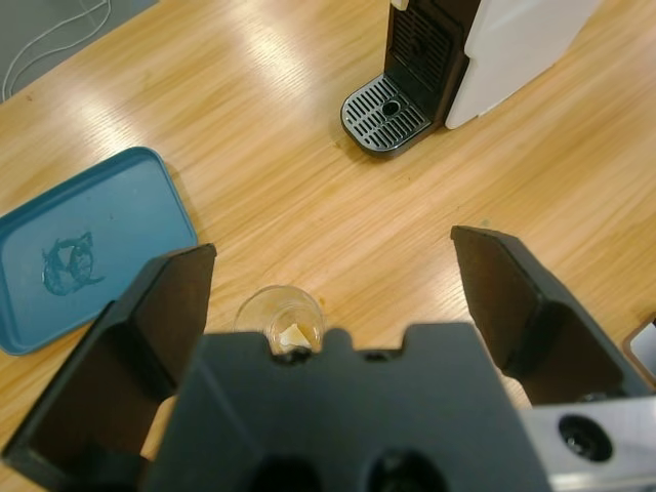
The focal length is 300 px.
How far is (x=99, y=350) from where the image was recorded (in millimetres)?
67

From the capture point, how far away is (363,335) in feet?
0.994

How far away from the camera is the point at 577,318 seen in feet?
0.219

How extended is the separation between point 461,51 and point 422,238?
16.4cm

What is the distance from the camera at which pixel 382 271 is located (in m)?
0.317

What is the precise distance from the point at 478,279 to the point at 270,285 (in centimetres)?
25.0

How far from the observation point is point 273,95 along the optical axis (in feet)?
1.226

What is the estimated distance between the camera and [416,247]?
0.320 m

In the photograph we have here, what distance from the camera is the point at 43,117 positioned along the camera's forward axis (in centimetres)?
38.7

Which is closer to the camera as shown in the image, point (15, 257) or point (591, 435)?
point (591, 435)

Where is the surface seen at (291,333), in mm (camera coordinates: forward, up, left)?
(308, -69, 44)

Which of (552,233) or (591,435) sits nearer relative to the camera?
(591,435)

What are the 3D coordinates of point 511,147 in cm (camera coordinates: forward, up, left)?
(33.9, 13.3, -19.8)

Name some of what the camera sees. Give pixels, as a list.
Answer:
- glass [279, 317]

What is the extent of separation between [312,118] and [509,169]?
23.2 cm

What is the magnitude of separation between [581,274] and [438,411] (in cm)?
34.7

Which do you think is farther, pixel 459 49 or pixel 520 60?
pixel 520 60

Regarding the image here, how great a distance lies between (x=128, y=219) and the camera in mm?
345
